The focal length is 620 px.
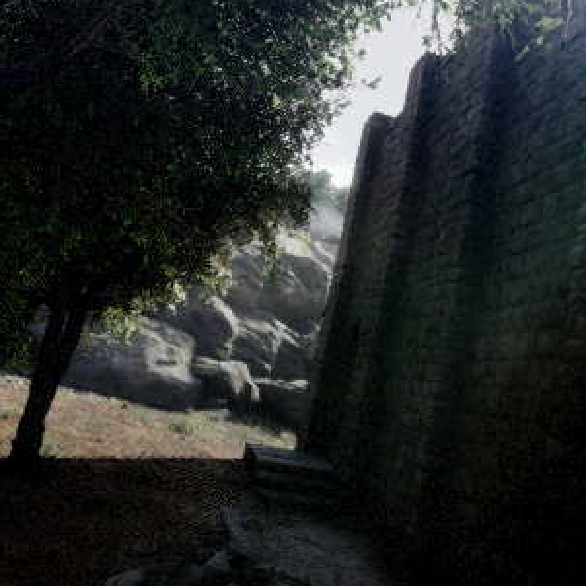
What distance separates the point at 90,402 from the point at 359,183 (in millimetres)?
12536

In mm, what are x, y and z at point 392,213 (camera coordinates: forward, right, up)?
(17137, 2784, 2236)

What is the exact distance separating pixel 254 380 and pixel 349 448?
15749 mm

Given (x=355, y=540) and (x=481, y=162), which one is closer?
(x=481, y=162)

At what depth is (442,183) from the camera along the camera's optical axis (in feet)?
49.1

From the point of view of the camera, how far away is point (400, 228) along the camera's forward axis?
16.5 meters

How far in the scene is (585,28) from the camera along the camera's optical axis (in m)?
10.3

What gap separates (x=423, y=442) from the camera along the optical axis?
39.1 ft

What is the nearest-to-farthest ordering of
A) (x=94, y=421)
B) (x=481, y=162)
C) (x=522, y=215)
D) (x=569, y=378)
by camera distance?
(x=569, y=378) < (x=522, y=215) < (x=481, y=162) < (x=94, y=421)

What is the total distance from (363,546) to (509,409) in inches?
208

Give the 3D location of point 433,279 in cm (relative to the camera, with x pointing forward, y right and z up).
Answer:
(1323, 303, 30)

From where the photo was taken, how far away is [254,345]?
3276 cm

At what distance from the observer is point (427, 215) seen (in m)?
15.5

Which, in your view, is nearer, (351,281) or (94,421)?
(94,421)

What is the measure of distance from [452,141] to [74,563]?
11.8 m

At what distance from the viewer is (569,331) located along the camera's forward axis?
8.25 meters

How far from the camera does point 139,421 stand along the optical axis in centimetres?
2208

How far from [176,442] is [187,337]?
1047cm

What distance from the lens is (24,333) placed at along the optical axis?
27.8 meters

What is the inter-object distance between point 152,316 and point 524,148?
23.5m

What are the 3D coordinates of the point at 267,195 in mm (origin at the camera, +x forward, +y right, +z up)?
(16441, -651, 2586)

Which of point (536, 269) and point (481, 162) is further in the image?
point (481, 162)

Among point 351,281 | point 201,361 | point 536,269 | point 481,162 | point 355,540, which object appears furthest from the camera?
point 201,361
